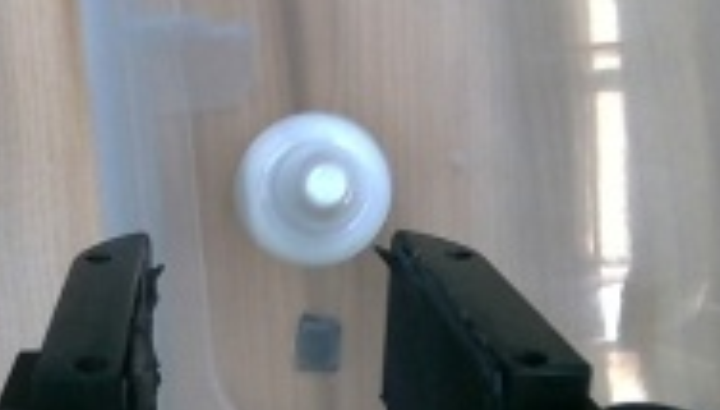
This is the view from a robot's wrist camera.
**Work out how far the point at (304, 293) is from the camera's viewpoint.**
About 0.218 metres.

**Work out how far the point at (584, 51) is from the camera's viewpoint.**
About 0.226 metres.

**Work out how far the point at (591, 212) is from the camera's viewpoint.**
About 0.228 metres.

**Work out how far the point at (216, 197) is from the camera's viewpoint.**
About 0.214 metres.

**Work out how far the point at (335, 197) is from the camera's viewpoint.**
About 0.142 metres.

